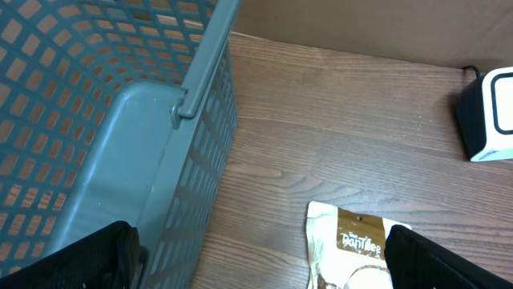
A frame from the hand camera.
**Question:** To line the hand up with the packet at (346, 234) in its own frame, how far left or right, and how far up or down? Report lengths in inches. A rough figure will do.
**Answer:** right by 5 inches, down by 8 inches

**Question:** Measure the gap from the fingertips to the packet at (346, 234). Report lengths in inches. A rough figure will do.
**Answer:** about 12 inches

